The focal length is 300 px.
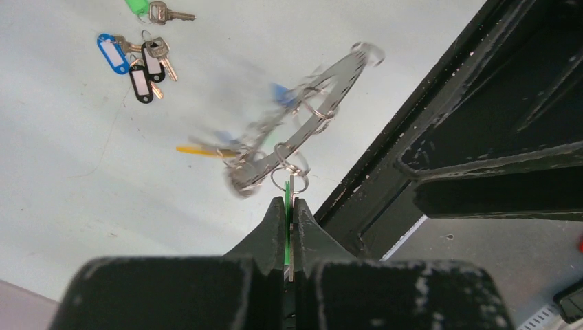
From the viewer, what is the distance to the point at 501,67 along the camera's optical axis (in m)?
0.100

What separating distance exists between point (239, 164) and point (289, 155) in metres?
0.072

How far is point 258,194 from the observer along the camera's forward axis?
0.443 meters

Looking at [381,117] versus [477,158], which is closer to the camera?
[477,158]

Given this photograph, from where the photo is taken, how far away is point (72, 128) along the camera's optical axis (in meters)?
0.392

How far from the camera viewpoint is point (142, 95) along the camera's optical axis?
1.245ft

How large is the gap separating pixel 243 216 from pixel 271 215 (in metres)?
0.353

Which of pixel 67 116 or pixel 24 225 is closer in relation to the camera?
pixel 67 116

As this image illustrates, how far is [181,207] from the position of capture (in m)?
0.443

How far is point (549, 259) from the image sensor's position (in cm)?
51.6

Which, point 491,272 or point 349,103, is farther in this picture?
point 491,272

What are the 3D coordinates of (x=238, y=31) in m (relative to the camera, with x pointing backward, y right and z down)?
(-0.362, -0.067, -0.165)

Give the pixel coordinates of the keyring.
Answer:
(271, 157)

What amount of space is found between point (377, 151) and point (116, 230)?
0.413m

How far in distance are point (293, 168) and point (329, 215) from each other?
9.9 centimetres

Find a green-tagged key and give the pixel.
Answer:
(292,196)

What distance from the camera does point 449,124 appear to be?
10.5 cm

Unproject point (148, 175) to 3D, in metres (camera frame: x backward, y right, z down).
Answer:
(-0.422, -0.207, 0.015)

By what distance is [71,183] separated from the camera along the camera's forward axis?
0.419 meters
